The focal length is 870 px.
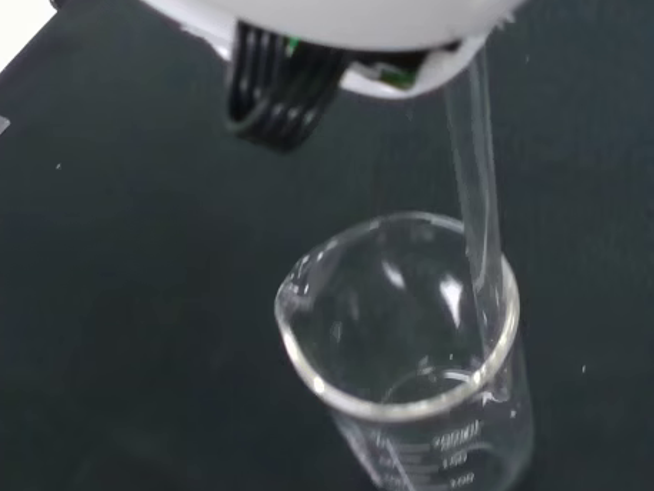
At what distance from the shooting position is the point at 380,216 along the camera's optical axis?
15.77 inches

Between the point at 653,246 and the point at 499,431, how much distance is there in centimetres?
13.0

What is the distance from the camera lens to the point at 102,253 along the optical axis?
0.431m

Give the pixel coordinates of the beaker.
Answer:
[407,361]

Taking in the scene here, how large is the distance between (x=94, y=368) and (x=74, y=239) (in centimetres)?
8.2

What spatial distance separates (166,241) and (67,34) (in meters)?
0.196

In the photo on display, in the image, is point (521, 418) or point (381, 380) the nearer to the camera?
point (521, 418)

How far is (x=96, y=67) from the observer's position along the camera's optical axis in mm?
519

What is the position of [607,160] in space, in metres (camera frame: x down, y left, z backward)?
(-0.037, -0.121, -0.387)

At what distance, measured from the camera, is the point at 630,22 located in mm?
431

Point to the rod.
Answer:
(477, 197)

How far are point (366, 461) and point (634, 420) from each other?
102 millimetres

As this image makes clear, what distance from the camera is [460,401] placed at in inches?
9.20

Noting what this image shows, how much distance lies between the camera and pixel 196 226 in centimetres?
42.6

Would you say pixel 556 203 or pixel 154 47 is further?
pixel 154 47

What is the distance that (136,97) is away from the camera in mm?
494

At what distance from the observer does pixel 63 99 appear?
1.672 feet

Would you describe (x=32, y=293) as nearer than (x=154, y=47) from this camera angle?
Yes

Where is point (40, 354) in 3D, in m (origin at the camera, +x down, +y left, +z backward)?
(0.051, 0.134, -0.404)
